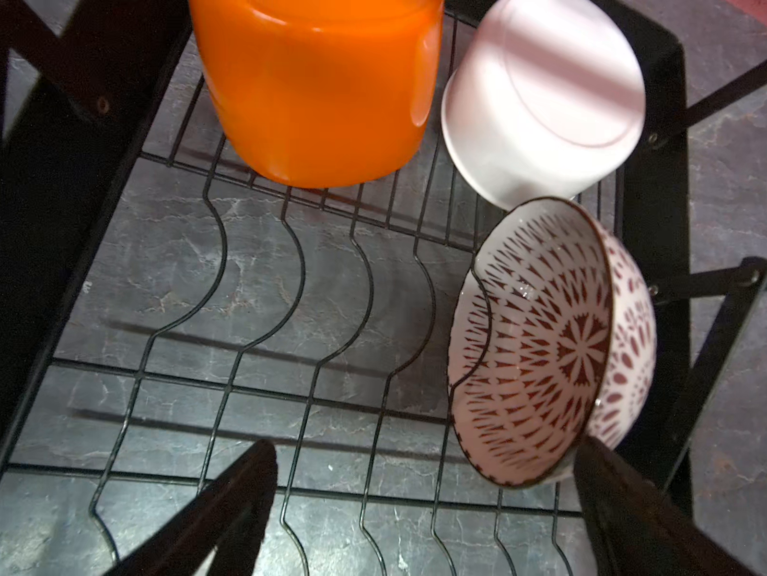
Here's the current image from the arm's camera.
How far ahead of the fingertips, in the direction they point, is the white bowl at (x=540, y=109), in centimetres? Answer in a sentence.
Ignoring sideways offset, the white bowl at (x=540, y=109) is ahead of the fingertips along the gripper's axis by 10.6 centimetres.
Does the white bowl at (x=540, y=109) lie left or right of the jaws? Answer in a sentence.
For alignment with the white bowl at (x=540, y=109), the direction of travel is right.
